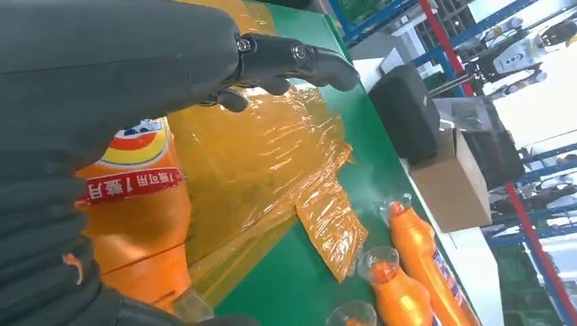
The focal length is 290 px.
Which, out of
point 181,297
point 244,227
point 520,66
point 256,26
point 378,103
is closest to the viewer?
point 181,297

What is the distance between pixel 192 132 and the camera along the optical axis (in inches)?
11.43

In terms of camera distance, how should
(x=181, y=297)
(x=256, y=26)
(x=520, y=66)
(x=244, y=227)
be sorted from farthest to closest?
1. (x=520, y=66)
2. (x=256, y=26)
3. (x=244, y=227)
4. (x=181, y=297)

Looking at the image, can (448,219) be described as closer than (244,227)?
No

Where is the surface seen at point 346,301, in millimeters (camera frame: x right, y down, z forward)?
(72, 184, 387)

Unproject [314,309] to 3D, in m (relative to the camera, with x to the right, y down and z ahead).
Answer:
(0.026, 0.170, 0.341)

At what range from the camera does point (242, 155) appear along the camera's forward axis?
0.333 meters

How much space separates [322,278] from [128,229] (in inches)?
10.65

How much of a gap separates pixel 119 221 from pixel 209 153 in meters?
0.147

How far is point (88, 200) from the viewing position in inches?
5.97

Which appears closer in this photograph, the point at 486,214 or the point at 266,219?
the point at 266,219

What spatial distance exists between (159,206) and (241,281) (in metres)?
0.143

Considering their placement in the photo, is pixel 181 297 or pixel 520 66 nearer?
pixel 181 297

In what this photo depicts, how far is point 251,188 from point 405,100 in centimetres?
54.1

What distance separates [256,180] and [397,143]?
0.540 metres

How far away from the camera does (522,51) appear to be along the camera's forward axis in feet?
8.649

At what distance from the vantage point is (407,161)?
0.807 meters

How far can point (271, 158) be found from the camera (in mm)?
369

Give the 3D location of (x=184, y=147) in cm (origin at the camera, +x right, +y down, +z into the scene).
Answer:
(-10.3, -1.7, 27.7)

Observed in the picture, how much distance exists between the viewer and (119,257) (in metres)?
0.155

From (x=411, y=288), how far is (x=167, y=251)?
36.4 centimetres

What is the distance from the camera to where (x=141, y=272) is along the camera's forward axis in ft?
0.527

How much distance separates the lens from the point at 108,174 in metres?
0.159
